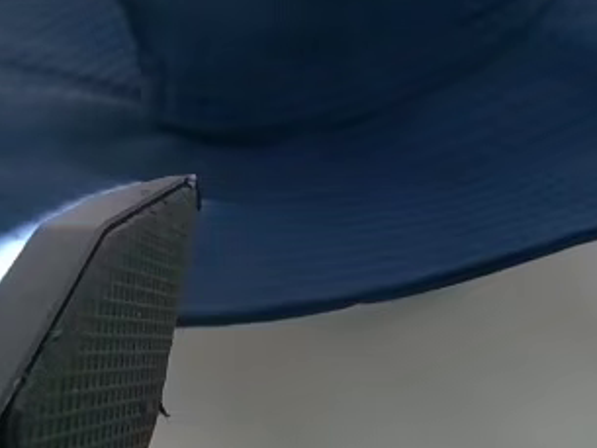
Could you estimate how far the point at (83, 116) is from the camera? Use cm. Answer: Depth: 27.6 cm.
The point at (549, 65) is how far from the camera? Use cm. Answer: 26.3 cm from the camera.
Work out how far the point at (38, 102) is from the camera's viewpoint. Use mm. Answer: It's about 278 mm away.
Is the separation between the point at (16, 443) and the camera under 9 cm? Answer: yes
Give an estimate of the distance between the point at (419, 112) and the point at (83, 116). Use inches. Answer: It's about 4.6 in.
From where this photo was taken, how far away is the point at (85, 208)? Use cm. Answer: Its depth is about 8.8 cm.
